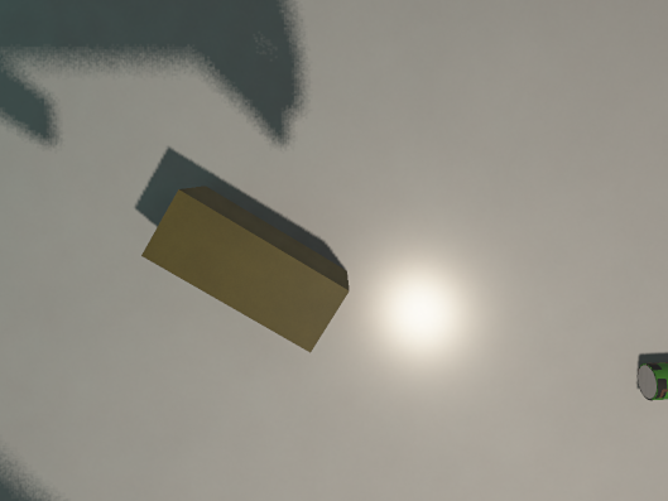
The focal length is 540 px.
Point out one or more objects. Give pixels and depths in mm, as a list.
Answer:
- block (248, 265): 315 mm

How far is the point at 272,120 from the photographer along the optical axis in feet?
1.197

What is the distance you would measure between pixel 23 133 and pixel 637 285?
432mm

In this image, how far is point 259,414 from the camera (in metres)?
0.396

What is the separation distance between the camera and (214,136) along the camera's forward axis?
36.7 centimetres

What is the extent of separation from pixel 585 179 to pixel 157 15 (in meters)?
0.303

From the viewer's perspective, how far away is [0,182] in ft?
1.219

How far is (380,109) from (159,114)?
145mm

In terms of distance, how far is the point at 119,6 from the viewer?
35.5cm

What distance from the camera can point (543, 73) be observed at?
359 mm

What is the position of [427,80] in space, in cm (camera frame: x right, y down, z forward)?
(6.2, -11.2, 36.1)

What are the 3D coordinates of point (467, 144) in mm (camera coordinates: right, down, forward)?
(91, -72, 366)

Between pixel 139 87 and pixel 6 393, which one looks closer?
pixel 139 87

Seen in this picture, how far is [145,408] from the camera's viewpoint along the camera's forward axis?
0.395 meters

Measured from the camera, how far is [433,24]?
1.166ft

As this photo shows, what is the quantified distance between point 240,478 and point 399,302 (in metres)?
0.178

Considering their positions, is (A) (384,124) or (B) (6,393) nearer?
(A) (384,124)
